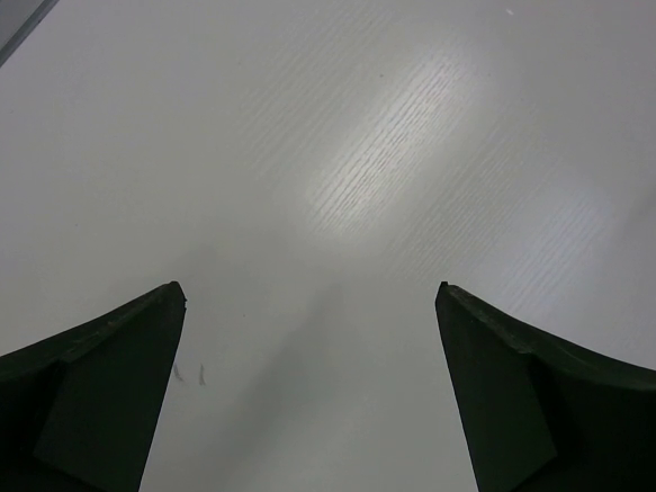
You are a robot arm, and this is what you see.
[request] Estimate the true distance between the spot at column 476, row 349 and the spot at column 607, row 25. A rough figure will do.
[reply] approximately 32 cm
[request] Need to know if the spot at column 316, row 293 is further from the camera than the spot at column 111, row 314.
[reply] yes
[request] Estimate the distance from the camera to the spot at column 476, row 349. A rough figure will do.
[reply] approximately 11 cm
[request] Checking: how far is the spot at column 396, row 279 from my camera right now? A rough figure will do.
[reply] approximately 31 cm
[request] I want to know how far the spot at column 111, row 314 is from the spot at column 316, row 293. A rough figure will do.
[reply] approximately 20 cm
